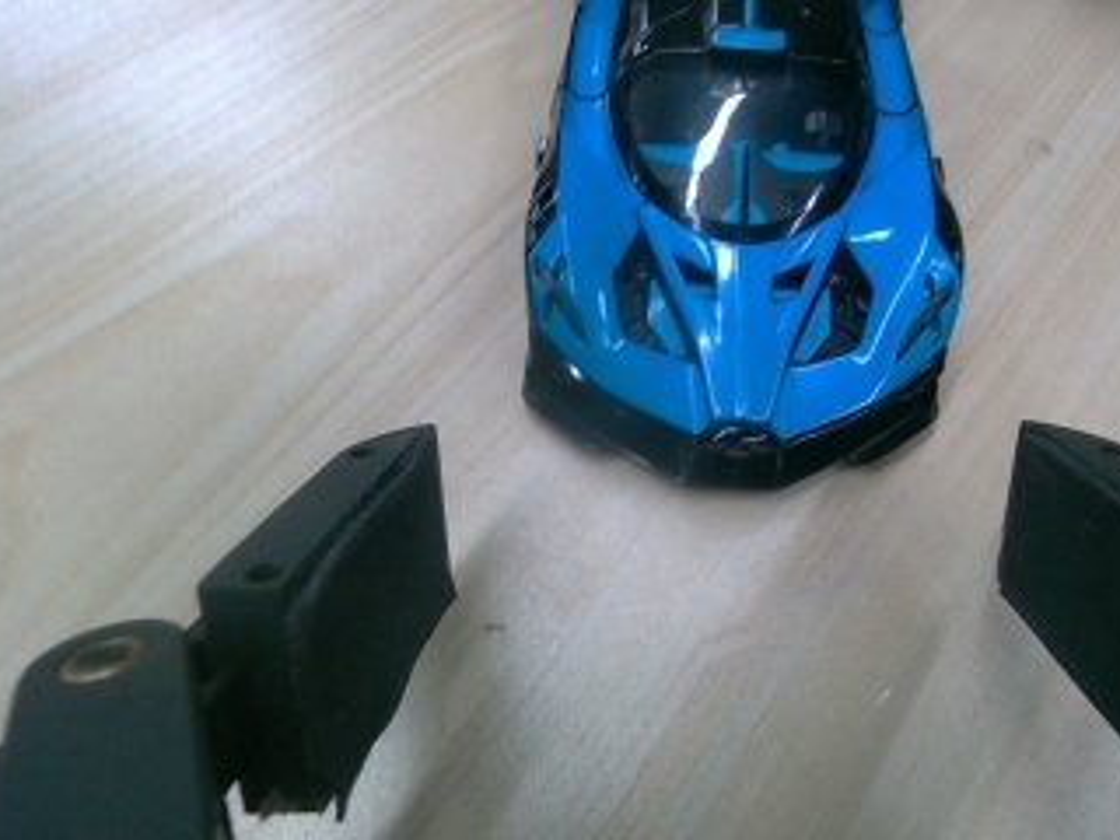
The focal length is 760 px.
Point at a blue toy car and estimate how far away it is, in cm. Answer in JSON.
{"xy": [747, 253], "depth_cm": 11.8}
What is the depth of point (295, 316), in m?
0.14
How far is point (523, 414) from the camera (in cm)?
12.8
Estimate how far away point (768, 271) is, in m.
0.12
